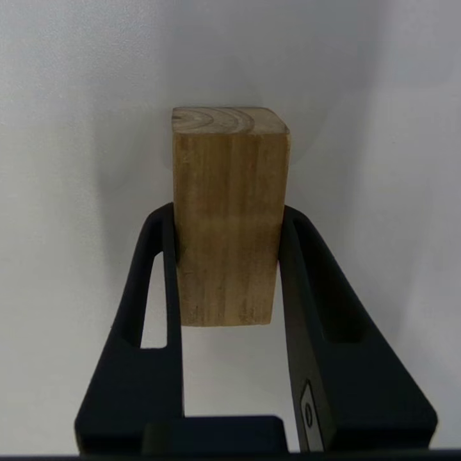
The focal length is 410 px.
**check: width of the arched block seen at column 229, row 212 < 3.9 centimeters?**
yes

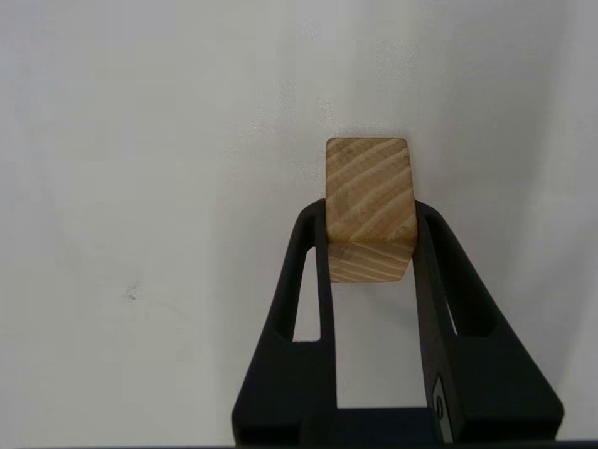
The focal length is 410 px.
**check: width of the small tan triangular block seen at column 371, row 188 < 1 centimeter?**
no

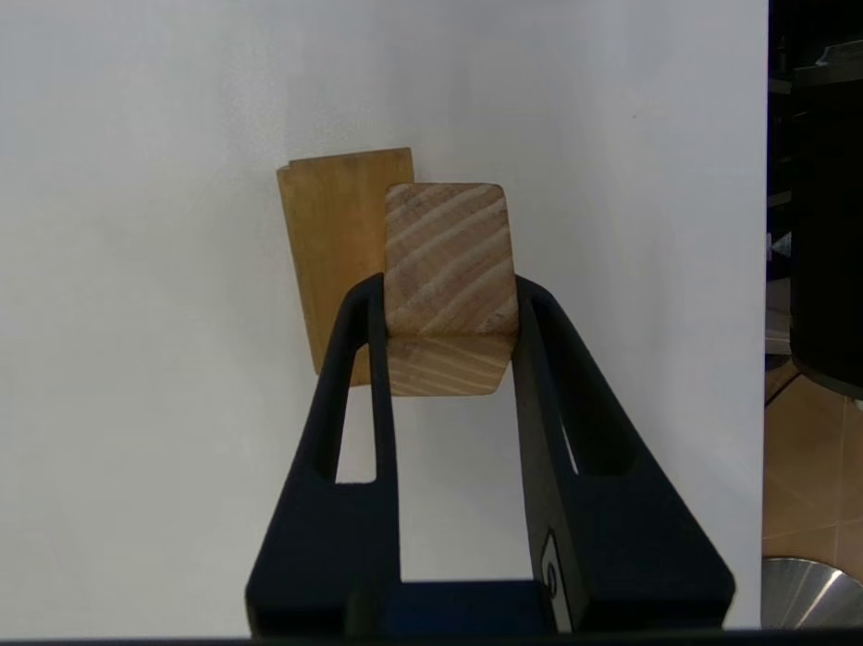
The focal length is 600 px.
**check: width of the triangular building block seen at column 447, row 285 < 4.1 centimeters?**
yes

